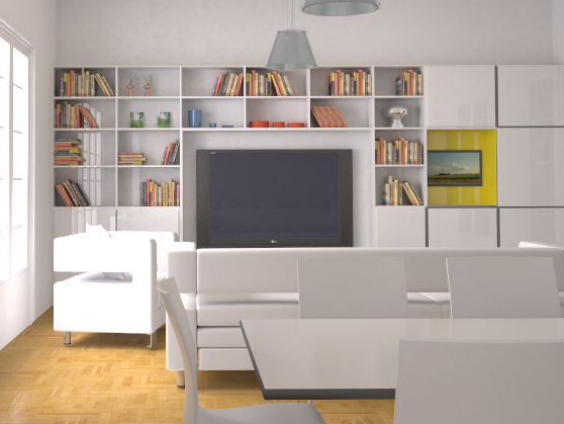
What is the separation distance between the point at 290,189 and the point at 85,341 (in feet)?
10.6

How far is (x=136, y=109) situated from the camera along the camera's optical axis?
31.0ft

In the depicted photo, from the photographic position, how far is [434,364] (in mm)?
1995

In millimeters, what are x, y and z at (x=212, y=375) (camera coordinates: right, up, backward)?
(-457, -1069, -5926)

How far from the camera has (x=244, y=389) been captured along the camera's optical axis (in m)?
5.57

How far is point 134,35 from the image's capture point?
9.50 meters

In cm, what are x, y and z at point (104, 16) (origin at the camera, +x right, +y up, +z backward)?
(-191, 211, -946)

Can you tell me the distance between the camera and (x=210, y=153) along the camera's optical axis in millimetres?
9458

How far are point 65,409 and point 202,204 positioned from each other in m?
4.64

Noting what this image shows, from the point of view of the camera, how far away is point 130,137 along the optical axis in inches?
372

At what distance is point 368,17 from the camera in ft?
32.0

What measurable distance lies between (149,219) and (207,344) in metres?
3.90

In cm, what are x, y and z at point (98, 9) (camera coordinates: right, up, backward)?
(-198, 219, -946)

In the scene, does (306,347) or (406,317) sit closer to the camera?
(306,347)

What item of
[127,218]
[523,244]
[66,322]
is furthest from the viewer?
[127,218]

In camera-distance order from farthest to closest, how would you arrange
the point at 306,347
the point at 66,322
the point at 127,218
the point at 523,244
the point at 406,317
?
the point at 127,218 → the point at 66,322 → the point at 523,244 → the point at 406,317 → the point at 306,347

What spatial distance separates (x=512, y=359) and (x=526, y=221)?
25.8ft

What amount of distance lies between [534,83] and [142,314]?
5.07m

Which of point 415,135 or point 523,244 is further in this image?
point 415,135

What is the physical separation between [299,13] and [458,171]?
7.88 feet

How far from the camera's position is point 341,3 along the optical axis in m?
5.32

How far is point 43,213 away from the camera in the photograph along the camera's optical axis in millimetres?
8614

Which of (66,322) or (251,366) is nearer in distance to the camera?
(251,366)
